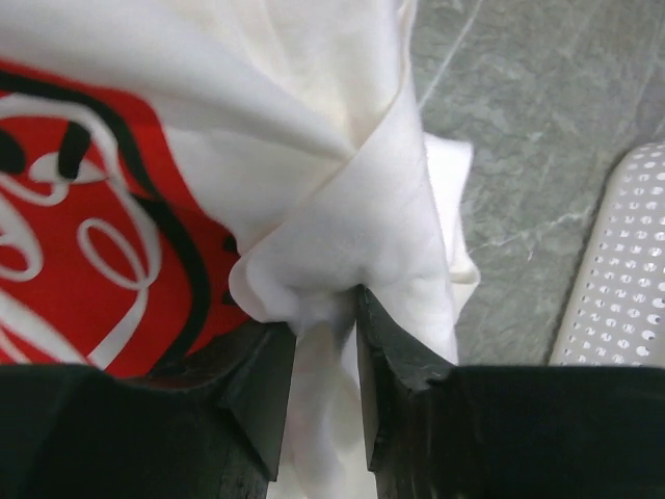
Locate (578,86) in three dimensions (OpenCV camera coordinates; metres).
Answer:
(0.166, -0.112, 0.282)

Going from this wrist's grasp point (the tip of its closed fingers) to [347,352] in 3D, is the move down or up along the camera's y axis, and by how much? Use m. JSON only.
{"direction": "down", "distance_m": 0.022}

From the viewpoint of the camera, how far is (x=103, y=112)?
110mm

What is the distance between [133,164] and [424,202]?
0.088m

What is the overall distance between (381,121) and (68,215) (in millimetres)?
100

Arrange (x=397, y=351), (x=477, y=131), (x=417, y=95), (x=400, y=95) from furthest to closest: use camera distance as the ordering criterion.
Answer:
(x=477, y=131)
(x=417, y=95)
(x=400, y=95)
(x=397, y=351)

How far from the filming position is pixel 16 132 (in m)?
0.112

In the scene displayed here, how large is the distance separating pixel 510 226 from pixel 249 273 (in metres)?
0.208

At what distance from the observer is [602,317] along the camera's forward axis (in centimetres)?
30.4

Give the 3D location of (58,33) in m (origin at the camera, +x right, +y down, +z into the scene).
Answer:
(-0.063, -0.048, 0.090)

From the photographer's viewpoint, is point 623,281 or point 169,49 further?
point 623,281

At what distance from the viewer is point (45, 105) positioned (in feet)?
0.357

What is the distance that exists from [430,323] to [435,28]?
0.142 meters

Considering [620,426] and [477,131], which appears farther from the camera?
[477,131]

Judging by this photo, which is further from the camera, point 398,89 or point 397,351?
point 398,89

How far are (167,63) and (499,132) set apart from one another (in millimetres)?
201

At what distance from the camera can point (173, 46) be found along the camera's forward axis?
0.094m

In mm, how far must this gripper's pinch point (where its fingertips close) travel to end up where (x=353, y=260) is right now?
29

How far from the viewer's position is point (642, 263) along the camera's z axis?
289 mm

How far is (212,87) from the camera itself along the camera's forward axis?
0.099 metres

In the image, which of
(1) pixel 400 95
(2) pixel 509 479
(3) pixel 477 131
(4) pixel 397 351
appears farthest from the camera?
(3) pixel 477 131

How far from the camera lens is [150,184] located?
12.2cm

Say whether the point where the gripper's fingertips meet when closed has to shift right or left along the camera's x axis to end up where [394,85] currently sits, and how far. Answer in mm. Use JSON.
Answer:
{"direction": "right", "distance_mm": 20}

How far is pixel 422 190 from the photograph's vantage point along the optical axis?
12.7cm

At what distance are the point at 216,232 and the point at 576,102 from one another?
10.51 inches

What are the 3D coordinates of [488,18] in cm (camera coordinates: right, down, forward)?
(7.9, -12.2, 21.6)

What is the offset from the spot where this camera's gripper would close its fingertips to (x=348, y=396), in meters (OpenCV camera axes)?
(0.008, 0.040, 0.010)
